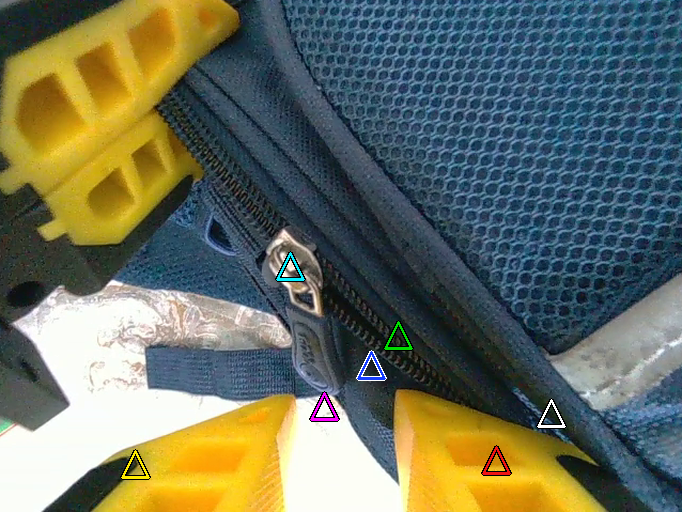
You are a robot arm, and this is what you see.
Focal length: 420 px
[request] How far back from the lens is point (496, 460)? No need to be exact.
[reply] 3 inches
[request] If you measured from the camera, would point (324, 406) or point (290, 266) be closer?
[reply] Point (290, 266)
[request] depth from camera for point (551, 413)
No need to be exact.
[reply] 3 inches
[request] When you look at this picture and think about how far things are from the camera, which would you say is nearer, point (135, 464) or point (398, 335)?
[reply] Point (135, 464)
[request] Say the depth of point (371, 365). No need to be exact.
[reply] 4 inches
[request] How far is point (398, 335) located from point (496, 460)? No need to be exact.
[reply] 1 inch
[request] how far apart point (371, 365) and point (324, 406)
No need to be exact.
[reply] 4 inches
